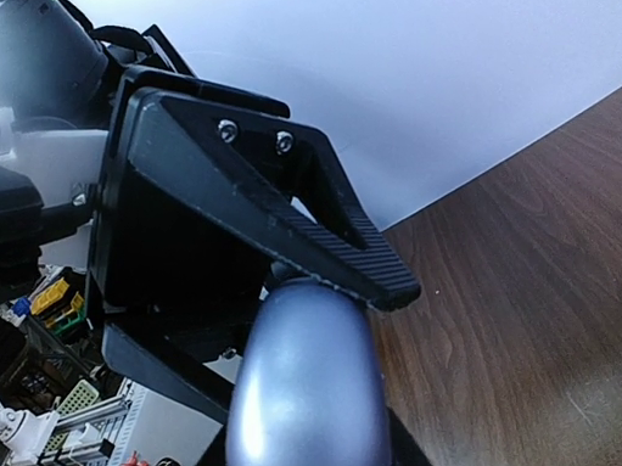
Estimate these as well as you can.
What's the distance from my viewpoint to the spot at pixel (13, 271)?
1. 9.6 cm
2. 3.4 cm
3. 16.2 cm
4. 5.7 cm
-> 1
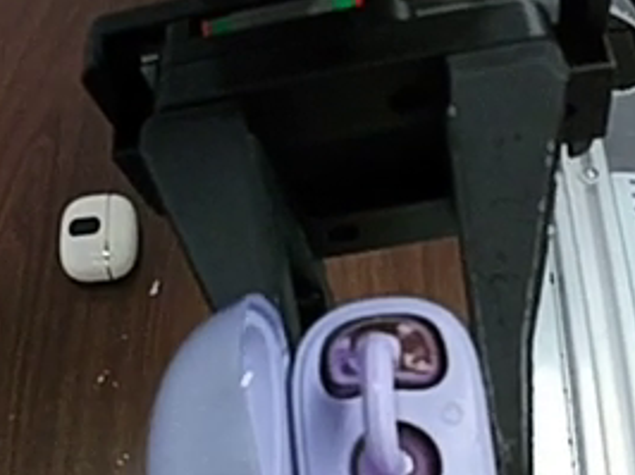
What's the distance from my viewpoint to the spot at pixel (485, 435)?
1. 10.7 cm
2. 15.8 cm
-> 1
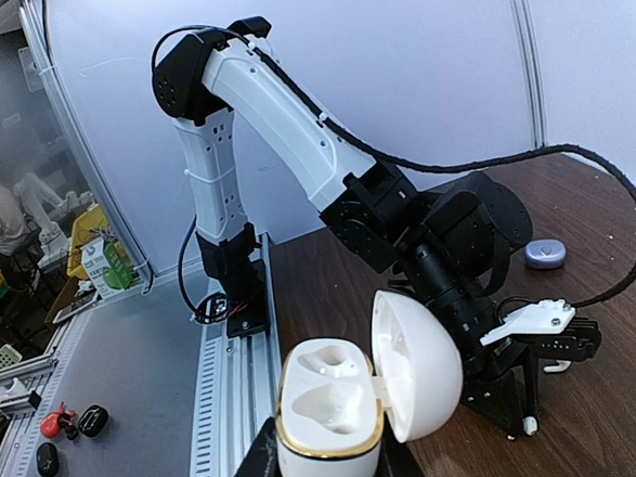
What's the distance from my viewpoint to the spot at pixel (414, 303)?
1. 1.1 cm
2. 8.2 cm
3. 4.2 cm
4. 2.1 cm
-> 2
